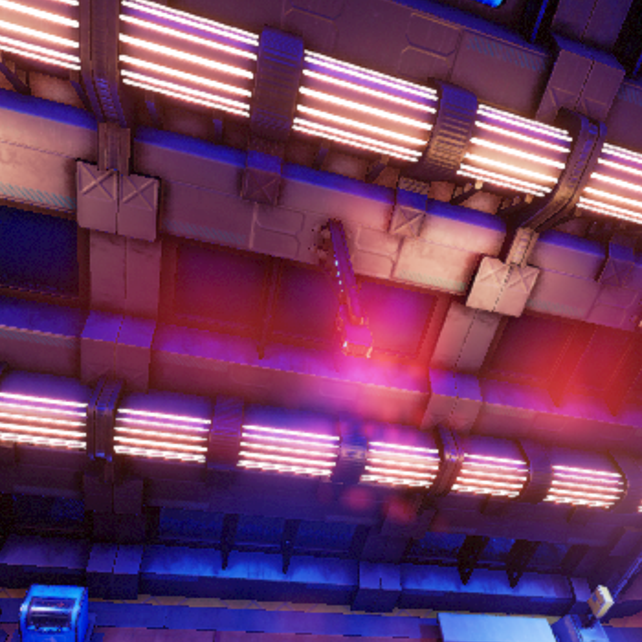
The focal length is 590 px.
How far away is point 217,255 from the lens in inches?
346

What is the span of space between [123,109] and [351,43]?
98.7 inches

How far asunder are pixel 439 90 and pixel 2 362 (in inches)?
260

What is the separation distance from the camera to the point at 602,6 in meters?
7.30

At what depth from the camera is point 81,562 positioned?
1051 cm

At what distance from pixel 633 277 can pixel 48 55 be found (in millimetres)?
7549

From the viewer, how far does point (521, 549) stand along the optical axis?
11534 millimetres

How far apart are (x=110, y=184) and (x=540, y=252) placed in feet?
18.0

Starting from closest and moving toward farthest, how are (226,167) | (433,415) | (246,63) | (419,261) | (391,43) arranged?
(246,63) < (391,43) < (226,167) < (419,261) < (433,415)

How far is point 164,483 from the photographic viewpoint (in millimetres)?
9654

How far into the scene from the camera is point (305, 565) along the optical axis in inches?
441

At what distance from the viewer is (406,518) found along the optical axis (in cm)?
1012

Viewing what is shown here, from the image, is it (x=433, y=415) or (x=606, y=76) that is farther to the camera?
(x=433, y=415)

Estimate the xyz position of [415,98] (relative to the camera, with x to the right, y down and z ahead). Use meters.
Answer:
(1.03, -2.24, 6.52)

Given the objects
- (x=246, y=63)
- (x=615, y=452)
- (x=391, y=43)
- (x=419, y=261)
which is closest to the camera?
(x=246, y=63)

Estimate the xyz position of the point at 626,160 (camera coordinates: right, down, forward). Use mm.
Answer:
(3559, -1813, 6854)

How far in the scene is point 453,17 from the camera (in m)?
7.08

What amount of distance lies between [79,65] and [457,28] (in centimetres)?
391

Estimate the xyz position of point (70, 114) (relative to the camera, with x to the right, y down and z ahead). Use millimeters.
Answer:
(-2682, -2155, 7356)

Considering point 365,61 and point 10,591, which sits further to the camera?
point 10,591

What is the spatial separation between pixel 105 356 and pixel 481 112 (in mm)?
5689

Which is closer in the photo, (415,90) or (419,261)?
(415,90)

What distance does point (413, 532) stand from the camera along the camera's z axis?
1030 centimetres
